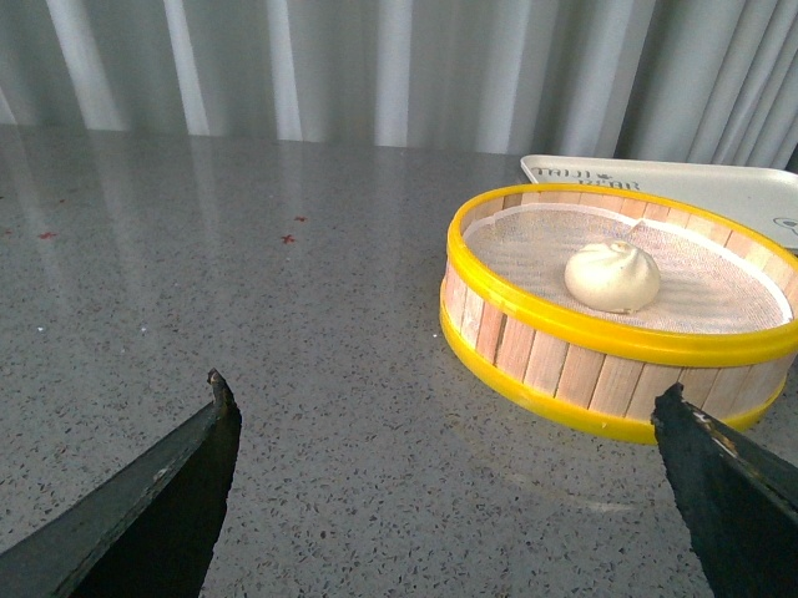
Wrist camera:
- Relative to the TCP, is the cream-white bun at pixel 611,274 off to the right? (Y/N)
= Y
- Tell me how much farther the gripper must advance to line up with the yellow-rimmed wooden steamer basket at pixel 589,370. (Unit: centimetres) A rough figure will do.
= 12
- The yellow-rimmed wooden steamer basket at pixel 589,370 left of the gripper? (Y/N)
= N
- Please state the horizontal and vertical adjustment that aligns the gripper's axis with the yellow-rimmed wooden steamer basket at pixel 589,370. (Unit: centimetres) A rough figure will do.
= right: 9, down: 8
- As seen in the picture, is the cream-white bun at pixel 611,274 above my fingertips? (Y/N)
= Y
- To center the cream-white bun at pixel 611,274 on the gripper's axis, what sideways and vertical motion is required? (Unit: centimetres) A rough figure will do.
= right: 12, down: 7
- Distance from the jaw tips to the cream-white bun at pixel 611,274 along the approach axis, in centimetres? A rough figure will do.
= 20
